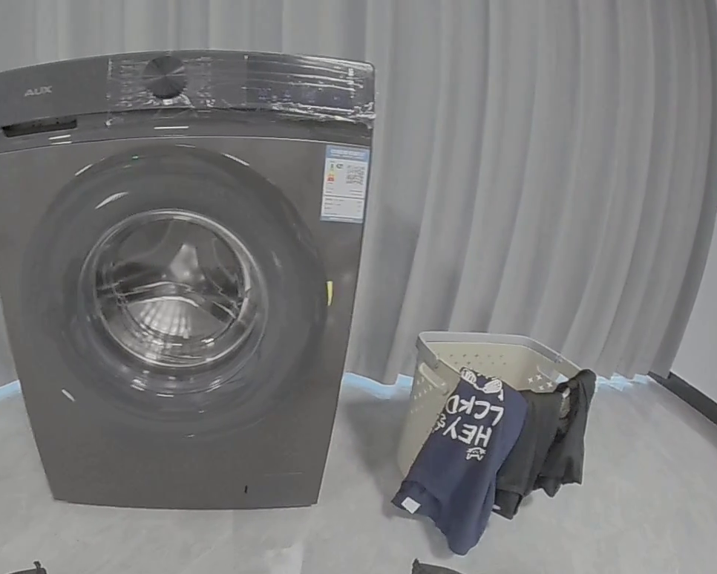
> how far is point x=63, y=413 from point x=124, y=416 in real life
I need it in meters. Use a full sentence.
In the real scene, point x=124, y=416 and point x=63, y=413 are separated by 0.120 m, point to point.
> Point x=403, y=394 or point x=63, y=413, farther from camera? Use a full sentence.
Of point x=403, y=394 and point x=63, y=413, the more remote from the camera is point x=403, y=394.
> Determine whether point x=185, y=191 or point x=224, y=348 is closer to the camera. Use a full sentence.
Comparing point x=185, y=191 and point x=224, y=348, the smaller distance from the camera belongs to point x=185, y=191.
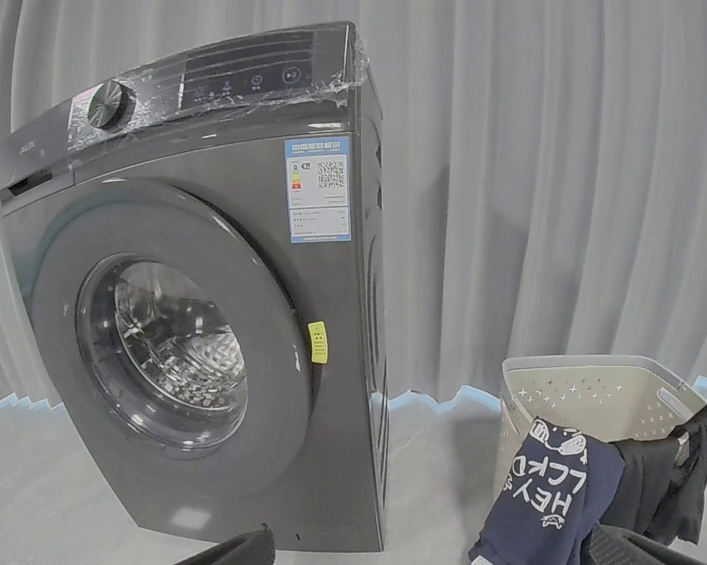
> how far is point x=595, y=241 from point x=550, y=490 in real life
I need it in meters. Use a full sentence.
In the real scene, point x=550, y=490 and point x=595, y=241 are separated by 0.757 m, point to point.
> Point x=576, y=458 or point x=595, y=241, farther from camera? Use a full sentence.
Of point x=576, y=458 and point x=595, y=241, the more remote from the camera is point x=595, y=241.
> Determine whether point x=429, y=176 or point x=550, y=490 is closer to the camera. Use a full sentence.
Comparing point x=429, y=176 and point x=550, y=490, the smaller distance from the camera belongs to point x=550, y=490.
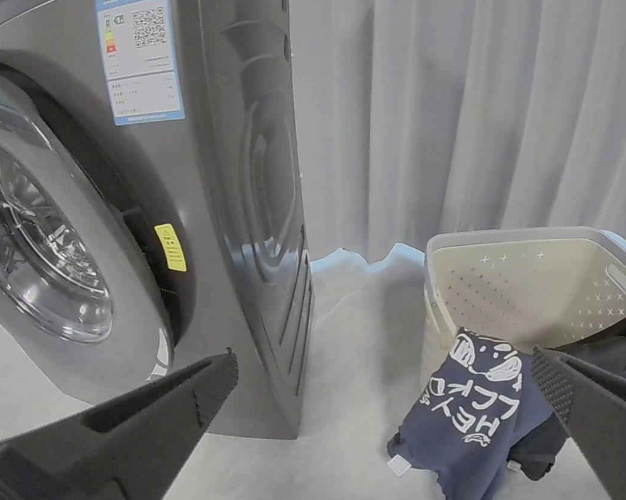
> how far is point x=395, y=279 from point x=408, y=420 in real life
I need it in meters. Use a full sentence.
In the real scene, point x=408, y=420 and point x=395, y=279 are separated by 0.530 m, point to point.
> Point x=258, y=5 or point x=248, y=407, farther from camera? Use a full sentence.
Of point x=258, y=5 and point x=248, y=407, the more remote from the camera is point x=248, y=407.
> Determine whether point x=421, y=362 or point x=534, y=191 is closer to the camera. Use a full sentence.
Comparing point x=421, y=362 and point x=534, y=191, the smaller distance from the camera belongs to point x=421, y=362.
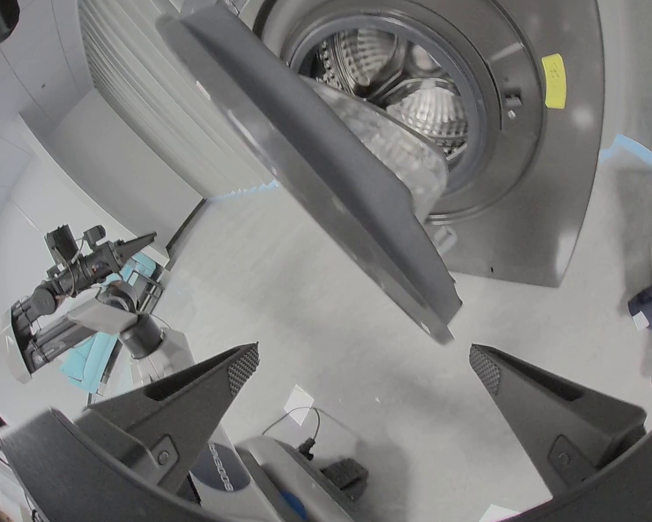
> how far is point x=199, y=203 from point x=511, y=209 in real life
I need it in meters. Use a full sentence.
In the real scene, point x=511, y=209 and point x=199, y=203 are separated by 4.384 m, point to point.
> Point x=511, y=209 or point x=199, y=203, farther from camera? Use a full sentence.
Of point x=511, y=209 and point x=199, y=203, the more remote from the camera is point x=199, y=203.
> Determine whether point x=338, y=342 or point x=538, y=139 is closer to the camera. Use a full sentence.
Comparing point x=338, y=342 and point x=538, y=139, the smaller distance from the camera belongs to point x=538, y=139.
